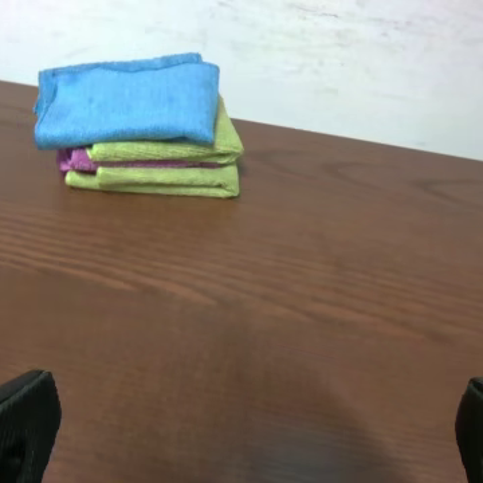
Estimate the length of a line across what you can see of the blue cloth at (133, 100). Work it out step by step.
Physical size ≈ 17.1 cm
Edge pixels: (36, 104), (217, 97)
Apparent size = √((217 − 36)² + (104 − 97)²) = 181 px
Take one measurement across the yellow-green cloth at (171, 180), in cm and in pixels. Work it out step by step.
Physical size ≈ 16.5 cm
Edge pixels: (65, 180), (238, 180)
Apparent size = 238 − 65 = 173 px
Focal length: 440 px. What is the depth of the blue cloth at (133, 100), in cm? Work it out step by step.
Depth = focal length × physical size ÷ apparent size = 440 × 17.1 ÷ 181 = 41.6 cm
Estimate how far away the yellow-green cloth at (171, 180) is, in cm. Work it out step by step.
Depth = focal length × physical size ÷ apparent size = 440 × 16.5 ÷ 173 = 42.0 cm
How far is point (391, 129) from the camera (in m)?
0.62
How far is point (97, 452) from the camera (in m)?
0.23
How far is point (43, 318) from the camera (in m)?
0.30
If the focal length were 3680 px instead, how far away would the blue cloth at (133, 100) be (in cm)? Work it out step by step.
Depth = focal length × physical size ÷ apparent size = 3680 × 17.1 ÷ 181 = 347.7 cm
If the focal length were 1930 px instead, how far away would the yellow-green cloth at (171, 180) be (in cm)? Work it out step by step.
Depth = focal length × physical size ÷ apparent size = 1930 × 16.5 ÷ 173 = 184.1 cm
